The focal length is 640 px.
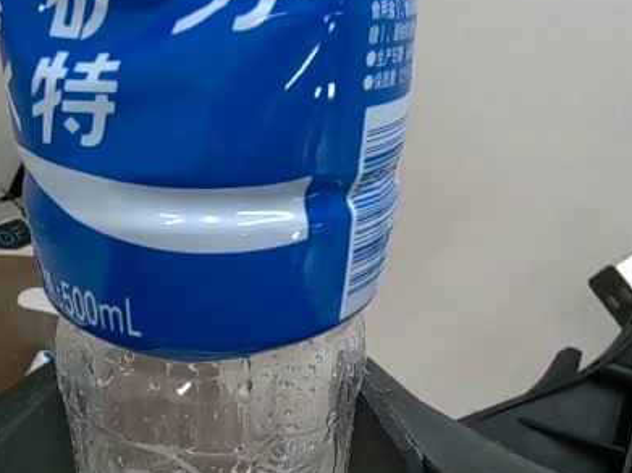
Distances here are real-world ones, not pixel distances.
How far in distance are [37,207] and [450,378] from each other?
1.760 feet

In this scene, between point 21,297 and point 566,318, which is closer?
point 21,297

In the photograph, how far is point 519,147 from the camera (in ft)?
1.634

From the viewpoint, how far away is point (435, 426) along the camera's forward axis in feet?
0.315

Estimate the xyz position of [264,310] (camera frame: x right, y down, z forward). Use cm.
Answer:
(-0.7, 1.0, 8.2)

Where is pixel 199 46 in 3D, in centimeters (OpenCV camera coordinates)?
(-1.3, -2.1, 7.0)

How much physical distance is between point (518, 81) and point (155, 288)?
0.455 m

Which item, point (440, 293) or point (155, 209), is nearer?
point (155, 209)

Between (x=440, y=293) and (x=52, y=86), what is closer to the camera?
(x=52, y=86)

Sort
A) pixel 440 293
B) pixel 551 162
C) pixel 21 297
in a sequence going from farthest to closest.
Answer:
pixel 440 293 → pixel 551 162 → pixel 21 297

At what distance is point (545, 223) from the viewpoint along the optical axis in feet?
1.659

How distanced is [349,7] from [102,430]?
7.4cm

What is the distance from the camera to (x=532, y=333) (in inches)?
21.04

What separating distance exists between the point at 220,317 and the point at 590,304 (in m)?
0.482

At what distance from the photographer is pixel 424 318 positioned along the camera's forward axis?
0.572 m

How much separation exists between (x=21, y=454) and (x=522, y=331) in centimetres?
50.6

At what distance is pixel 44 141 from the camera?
0.075 m

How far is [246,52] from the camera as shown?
0.071m

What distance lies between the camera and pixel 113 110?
0.072 meters

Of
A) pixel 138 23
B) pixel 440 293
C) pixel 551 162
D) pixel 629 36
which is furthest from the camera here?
pixel 440 293

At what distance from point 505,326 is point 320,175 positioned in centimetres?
49.5

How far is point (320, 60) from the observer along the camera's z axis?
0.075 metres

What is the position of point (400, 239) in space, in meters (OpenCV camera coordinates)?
(0.071, 0.004, 0.561)
